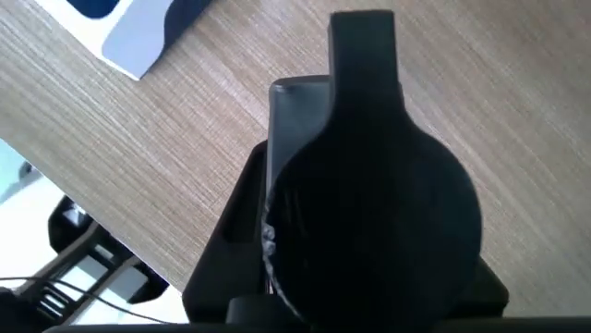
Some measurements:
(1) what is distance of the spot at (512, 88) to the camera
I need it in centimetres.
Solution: 20.2
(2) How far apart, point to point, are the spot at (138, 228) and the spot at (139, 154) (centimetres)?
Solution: 5.0
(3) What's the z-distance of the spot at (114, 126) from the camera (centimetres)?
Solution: 19.6
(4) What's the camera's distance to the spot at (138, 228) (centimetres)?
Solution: 20.2
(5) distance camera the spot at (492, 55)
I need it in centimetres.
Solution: 20.0
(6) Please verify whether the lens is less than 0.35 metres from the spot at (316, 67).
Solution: yep
